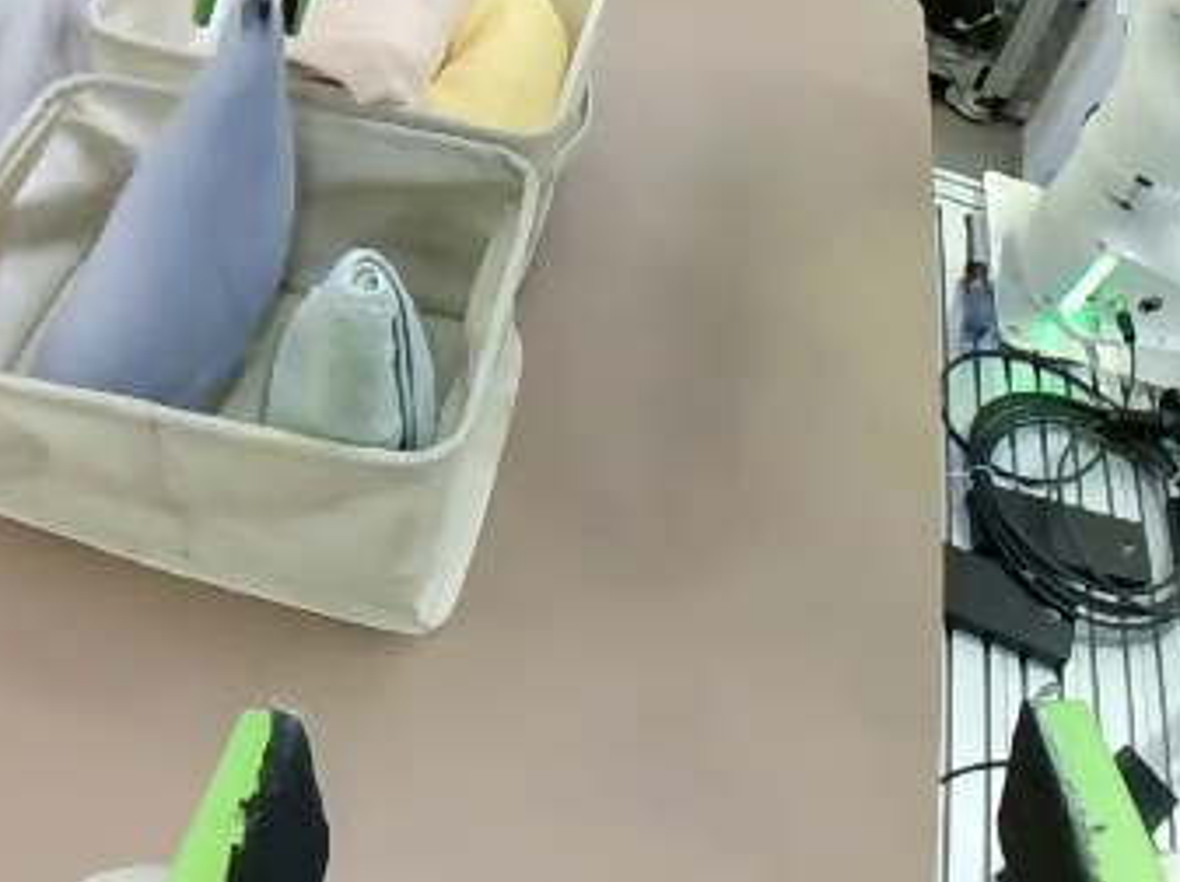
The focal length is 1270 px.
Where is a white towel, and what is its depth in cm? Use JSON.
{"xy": [351, 369], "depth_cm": 51.0}
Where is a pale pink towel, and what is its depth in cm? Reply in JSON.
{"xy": [376, 29], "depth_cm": 66.4}
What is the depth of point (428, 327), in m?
0.729
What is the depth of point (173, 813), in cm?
52.3
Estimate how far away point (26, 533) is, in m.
0.591
